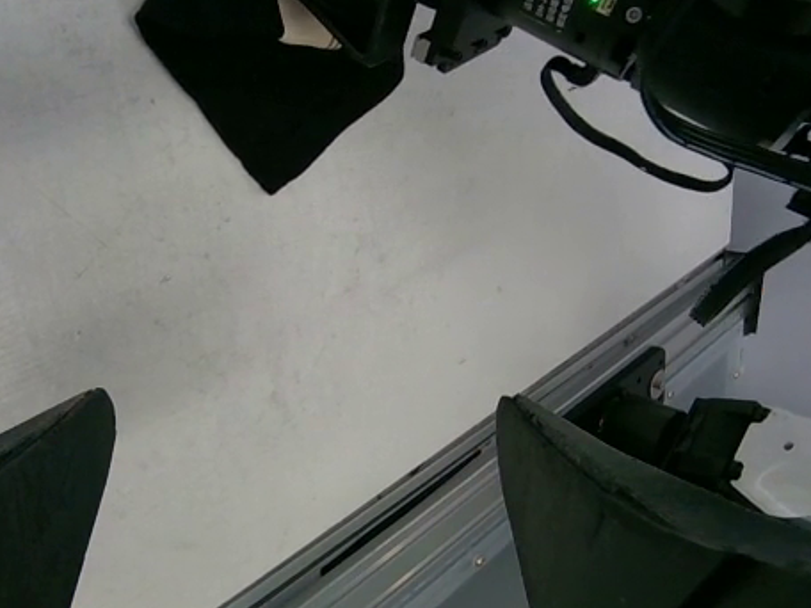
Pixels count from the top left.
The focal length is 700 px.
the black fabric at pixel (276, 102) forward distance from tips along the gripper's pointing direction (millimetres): 215
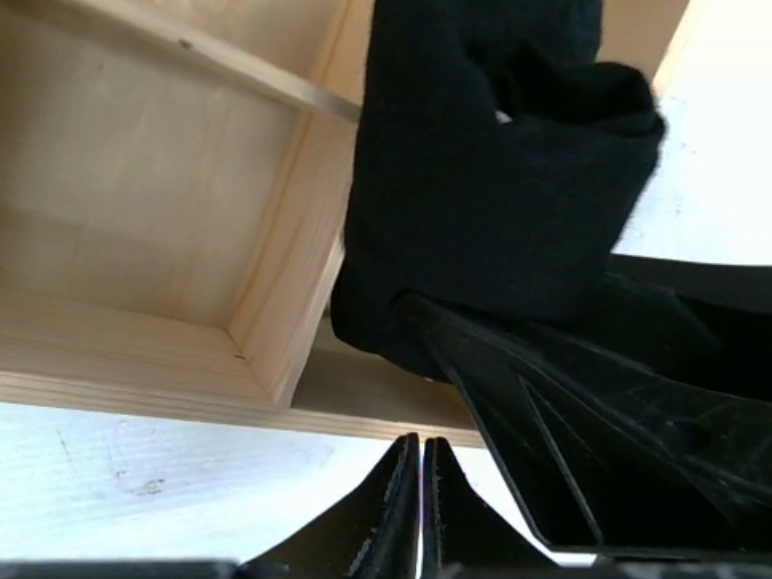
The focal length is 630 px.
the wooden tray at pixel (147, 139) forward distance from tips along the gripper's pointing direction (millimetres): 70
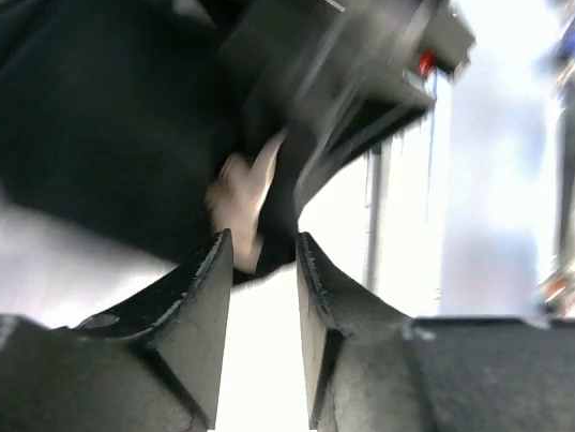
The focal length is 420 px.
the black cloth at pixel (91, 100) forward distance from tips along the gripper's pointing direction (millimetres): 40
